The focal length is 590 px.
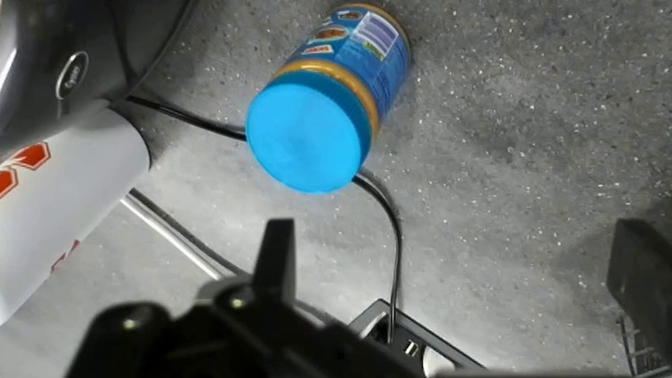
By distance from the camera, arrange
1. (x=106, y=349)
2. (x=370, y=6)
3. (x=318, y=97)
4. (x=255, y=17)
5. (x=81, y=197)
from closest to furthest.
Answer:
1. (x=106, y=349)
2. (x=318, y=97)
3. (x=370, y=6)
4. (x=255, y=17)
5. (x=81, y=197)

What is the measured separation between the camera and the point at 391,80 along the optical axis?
1.225ft

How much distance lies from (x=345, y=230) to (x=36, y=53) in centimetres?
32.4

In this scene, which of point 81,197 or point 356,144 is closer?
point 356,144

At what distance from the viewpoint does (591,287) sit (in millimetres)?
508

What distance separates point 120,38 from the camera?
35.3 centimetres

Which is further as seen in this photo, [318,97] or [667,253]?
[318,97]

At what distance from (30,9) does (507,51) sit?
0.292 meters

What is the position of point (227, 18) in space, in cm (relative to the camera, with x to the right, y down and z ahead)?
(-8.5, -13.3, 45.5)

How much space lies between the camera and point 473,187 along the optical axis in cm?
48.2

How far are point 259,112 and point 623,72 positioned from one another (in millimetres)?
244

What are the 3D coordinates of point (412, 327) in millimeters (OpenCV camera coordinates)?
(80, 144, 616)

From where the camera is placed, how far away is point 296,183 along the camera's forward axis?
353 mm

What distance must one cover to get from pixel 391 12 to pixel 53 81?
224 mm

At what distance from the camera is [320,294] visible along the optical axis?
62.9 cm

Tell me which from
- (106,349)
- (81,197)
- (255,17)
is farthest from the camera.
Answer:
(81,197)

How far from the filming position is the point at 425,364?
0.645m

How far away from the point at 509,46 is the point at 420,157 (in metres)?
0.118

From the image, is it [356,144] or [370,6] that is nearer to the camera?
[356,144]

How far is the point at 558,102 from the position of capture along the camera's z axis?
0.415 meters

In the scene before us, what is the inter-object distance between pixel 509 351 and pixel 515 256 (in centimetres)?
13.5

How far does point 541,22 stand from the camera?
38.5cm

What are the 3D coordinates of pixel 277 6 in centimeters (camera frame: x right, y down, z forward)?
(-4.4, -13.7, 43.6)
